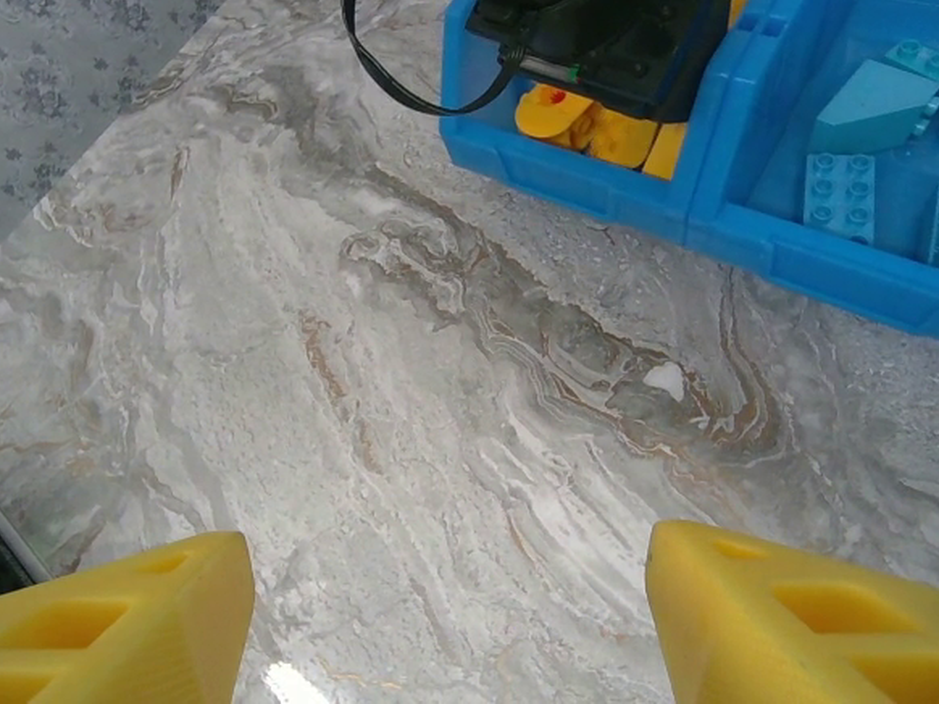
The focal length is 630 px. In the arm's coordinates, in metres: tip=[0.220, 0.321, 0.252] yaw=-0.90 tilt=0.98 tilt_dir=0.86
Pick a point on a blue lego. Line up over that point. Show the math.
Blue lego: pixel (838, 180)
Spot straight below the gripper: (594, 629)
Error right in the picture ≈ 0.156 m
Error up in the picture ≈ 0.203 m
Picture right, in the arm's axes = (cos(yaw), sin(yaw)) = (cos(-0.90), sin(-0.90)) = (0.622, -0.783)
Picture up, in the arm's axes = (-sin(yaw), cos(yaw)) = (0.783, 0.622)
Move = error right × picture right + error up × picture up = 0.156 × (0.622, -0.783) + 0.203 × (0.783, 0.622) = (0.256, 0.004) m
New position = tip + move = (0.220, 0.321) + (0.256, 0.004) = (0.476, 0.325) m
Distance to move = √(0.256² + 0.004²) = 0.256 m
Lined up before moving (within 0.02 m)? 0.256 ≥ 0.02, so no
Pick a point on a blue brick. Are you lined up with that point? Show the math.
Blue brick: pixel (910, 50)
Spot straight below the gripper: (594, 629)
Error right in the picture ≈ 0.205 m
Error up in the picture ≈ 0.265 m
Picture right, in the arm's axes = (cos(yaw), sin(yaw)) = (cos(-0.90), sin(-0.90)) = (0.622, -0.783)
Picture up, in the arm's axes = (-sin(yaw), cos(yaw)) = (0.783, 0.622)
Move = error right × picture right + error up × picture up = 0.205 × (0.622, -0.783) + 0.265 × (0.783, 0.622) = (0.335, 0.004) m
New position = tip + move = (0.220, 0.321) + (0.335, 0.004) = (0.555, 0.325) m
Distance to move = √(0.335² + 0.004²) = 0.335 m
Lined up (within 0.02 m)? 0.335 ≥ 0.02, so no
